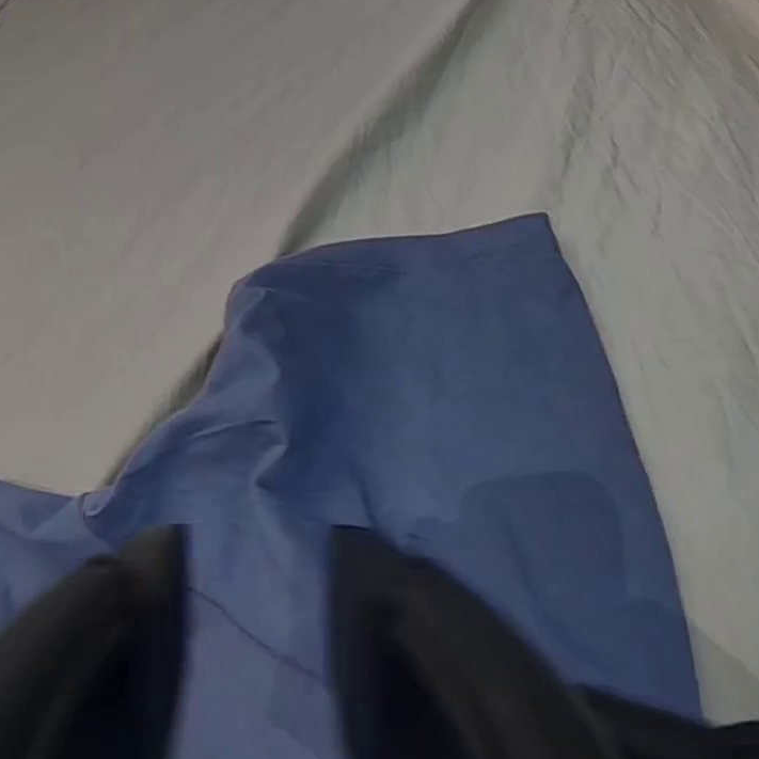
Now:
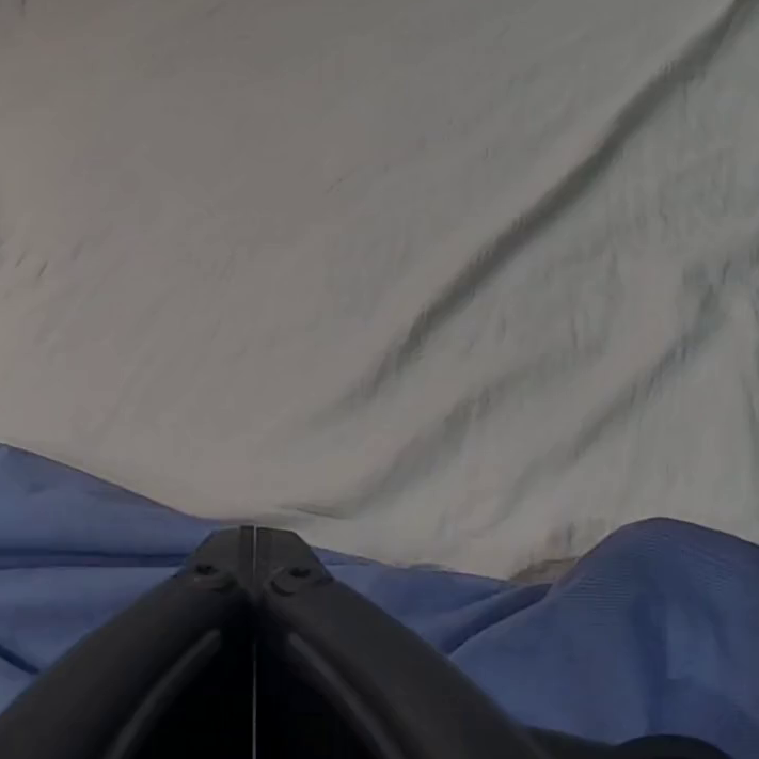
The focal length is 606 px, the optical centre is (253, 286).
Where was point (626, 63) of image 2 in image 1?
[317, 129]
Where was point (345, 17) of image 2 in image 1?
[13, 131]
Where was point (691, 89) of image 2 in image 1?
[403, 148]
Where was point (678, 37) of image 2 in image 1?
[392, 72]
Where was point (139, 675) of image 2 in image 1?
on the gripper
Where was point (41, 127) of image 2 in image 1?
out of view
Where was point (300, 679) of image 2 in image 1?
on the gripper
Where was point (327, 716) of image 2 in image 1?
on the gripper
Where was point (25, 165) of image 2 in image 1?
out of view
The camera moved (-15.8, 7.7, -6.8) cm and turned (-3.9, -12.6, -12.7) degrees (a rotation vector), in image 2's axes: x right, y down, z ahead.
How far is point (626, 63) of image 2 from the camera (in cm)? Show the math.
Match in image 1: (317, 129)
Lens distortion: too large to triangulate
Depth ~ 40.3 cm
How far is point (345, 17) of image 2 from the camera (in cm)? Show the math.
Match in image 1: (13, 131)
Lens distortion: too large to triangulate
Depth ~ 58.8 cm
